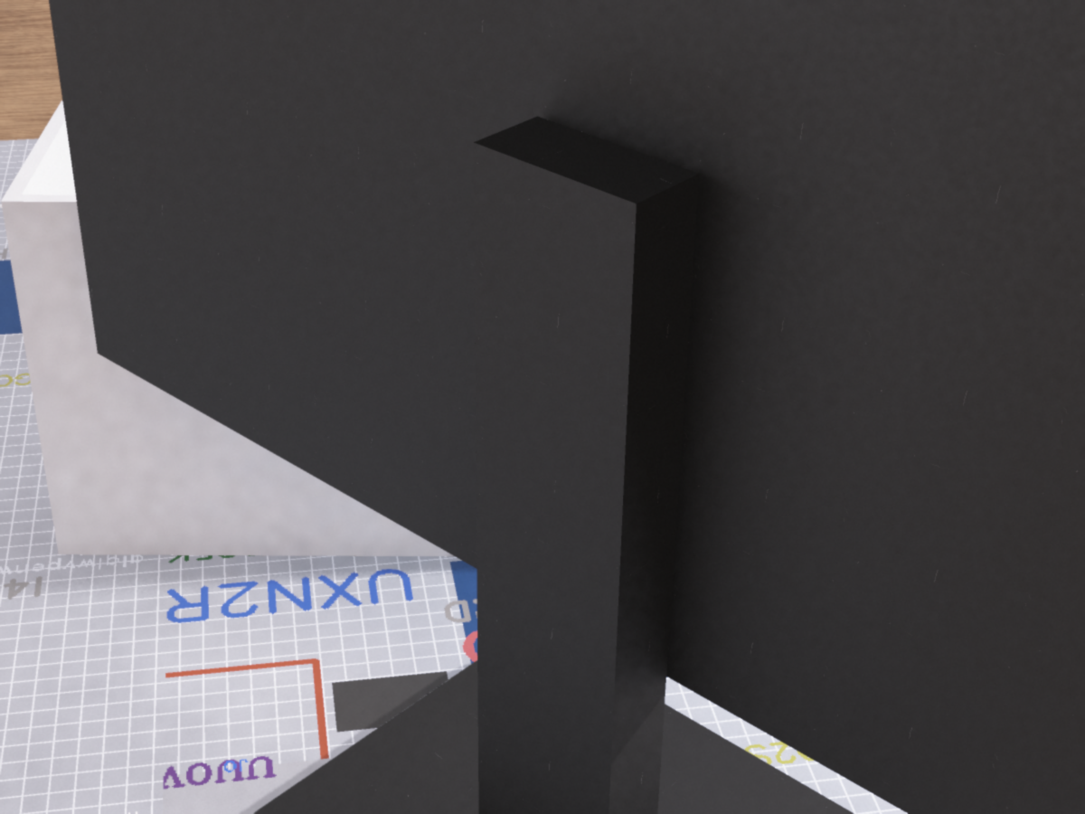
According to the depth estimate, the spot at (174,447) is 0.739 m from the camera.
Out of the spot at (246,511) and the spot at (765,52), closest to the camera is the spot at (765,52).
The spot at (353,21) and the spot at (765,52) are 0.147 m apart.
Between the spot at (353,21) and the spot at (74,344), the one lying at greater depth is the spot at (74,344).
